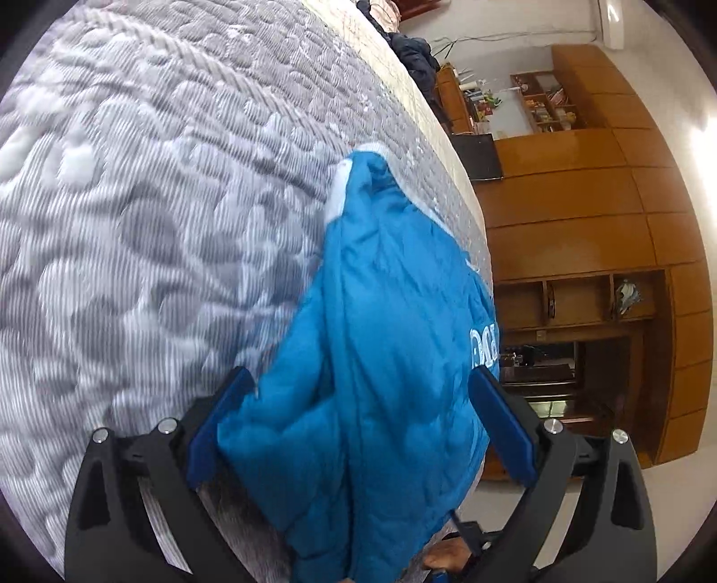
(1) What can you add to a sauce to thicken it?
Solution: A cornstarch slurry
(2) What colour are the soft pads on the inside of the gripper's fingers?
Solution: The pads on the gripper's fingers are dark blue.
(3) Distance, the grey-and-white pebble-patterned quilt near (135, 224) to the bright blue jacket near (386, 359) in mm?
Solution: About 117 mm apart.
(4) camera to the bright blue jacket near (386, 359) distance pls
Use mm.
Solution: It's roughly 119 mm from the lens.
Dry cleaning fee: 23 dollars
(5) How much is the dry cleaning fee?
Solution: The dry cleaning fee is 23 dollars.
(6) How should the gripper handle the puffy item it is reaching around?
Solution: It should close gently on a fold of the fabric and lift slowly so the cloth doesn't snag or slip.
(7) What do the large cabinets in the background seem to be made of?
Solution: The cabinets seem to be made of brown wood.
